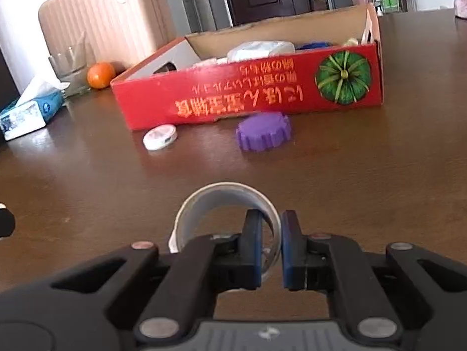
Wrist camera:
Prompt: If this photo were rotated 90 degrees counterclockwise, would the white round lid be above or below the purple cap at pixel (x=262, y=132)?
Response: below

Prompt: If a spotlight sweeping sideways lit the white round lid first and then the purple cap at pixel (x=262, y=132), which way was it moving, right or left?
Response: right

